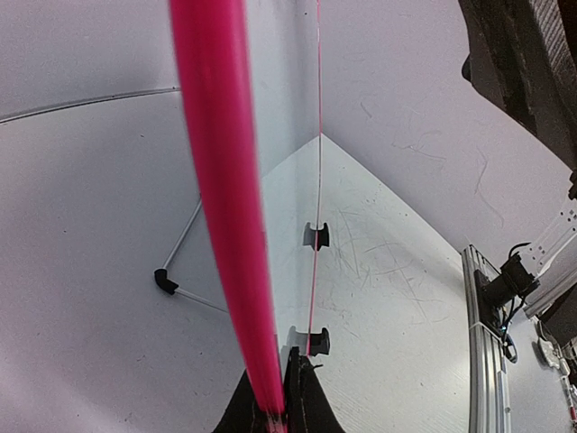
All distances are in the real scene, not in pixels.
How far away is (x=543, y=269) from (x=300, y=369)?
58.9cm

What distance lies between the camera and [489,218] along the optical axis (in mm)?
668

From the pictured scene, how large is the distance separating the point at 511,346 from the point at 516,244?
0.304m

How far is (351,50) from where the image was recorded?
0.669m

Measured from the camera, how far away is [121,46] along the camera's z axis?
0.387 m

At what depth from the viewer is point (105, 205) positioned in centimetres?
27.7

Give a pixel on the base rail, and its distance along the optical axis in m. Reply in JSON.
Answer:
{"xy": [489, 379], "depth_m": 0.370}

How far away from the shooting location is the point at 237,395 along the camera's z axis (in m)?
0.068

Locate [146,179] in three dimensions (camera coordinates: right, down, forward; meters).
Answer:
(-0.156, -0.036, 0.333)

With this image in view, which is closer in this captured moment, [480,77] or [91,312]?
[480,77]

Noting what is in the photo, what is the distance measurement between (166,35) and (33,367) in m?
0.508

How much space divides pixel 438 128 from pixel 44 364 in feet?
2.619

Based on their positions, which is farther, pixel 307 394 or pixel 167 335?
pixel 167 335

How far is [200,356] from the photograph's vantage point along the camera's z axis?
22.5cm

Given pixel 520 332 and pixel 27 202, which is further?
pixel 520 332

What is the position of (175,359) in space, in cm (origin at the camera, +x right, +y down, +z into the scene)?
(-8.3, 11.6, 21.2)

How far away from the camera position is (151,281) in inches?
9.83

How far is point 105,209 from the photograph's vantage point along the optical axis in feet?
0.899
